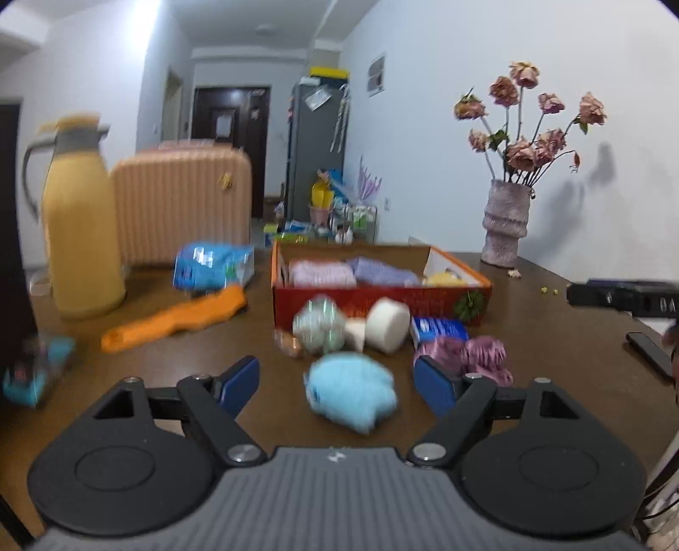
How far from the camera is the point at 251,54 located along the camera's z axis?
3567 millimetres

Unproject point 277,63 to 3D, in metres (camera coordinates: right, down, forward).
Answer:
(-0.925, -3.318, 3.886)

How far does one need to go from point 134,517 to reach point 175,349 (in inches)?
14.35

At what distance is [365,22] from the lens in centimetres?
226.2

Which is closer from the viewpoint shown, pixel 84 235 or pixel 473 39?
pixel 84 235

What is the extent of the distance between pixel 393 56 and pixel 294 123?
1321 millimetres

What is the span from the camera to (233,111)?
4.047 metres

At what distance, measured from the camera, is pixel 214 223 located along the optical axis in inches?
23.28

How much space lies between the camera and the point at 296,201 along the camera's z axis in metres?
3.168

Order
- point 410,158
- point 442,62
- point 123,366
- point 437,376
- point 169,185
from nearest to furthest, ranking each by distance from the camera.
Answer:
point 437,376 → point 123,366 → point 169,185 → point 442,62 → point 410,158

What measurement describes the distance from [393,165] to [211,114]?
346.4 cm

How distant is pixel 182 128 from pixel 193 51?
123.7 centimetres

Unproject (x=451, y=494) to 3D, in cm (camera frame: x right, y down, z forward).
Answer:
(2.0, 3.8, 4.5)

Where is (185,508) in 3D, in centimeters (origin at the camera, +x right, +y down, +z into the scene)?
(-2.6, 3.8, 3.9)

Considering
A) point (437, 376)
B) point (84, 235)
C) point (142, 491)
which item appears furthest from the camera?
point (84, 235)

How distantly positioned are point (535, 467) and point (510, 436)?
0.013 m

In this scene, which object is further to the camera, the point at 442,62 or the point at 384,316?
the point at 442,62

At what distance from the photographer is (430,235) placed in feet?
5.293

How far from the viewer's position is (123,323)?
0.388 metres

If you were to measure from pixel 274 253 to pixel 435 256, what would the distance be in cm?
32.9

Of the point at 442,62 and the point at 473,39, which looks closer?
the point at 473,39

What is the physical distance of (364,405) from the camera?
265mm

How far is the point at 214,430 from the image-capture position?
2.67 inches
